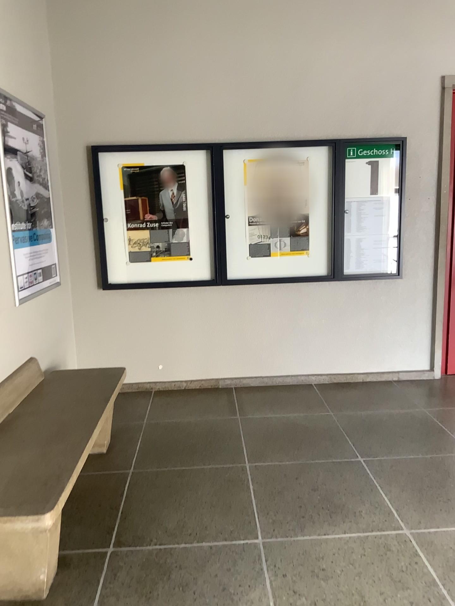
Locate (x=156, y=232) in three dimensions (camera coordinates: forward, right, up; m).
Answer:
(4.07, -0.58, 0.56)

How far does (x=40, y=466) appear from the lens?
2.09m

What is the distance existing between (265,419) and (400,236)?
1.89 m

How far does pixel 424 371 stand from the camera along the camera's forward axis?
439 cm

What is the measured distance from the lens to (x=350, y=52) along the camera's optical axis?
12.8 feet

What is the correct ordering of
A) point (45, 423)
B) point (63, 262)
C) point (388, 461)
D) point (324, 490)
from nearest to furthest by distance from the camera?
point (45, 423), point (324, 490), point (388, 461), point (63, 262)

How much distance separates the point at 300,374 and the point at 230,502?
74.9 inches

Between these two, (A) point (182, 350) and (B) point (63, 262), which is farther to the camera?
(A) point (182, 350)

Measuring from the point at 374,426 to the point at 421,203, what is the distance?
1.88 m

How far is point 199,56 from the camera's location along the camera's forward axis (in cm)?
387

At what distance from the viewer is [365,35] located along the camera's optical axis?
154 inches

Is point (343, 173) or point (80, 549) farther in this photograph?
point (343, 173)

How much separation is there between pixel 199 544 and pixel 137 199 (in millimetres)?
2645

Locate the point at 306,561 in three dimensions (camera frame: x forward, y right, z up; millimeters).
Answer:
(2150, 328, -1104)

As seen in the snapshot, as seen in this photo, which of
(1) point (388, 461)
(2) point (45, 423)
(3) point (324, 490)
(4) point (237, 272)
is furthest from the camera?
(4) point (237, 272)

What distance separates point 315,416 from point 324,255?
133 cm

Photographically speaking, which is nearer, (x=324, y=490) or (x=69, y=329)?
(x=324, y=490)

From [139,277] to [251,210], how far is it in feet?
3.45

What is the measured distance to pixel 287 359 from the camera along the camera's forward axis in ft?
14.2

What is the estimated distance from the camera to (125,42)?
150 inches

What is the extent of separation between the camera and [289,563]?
2139mm

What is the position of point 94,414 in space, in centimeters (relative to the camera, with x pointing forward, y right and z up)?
(257, -68, -58)

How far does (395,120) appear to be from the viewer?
4.02 metres
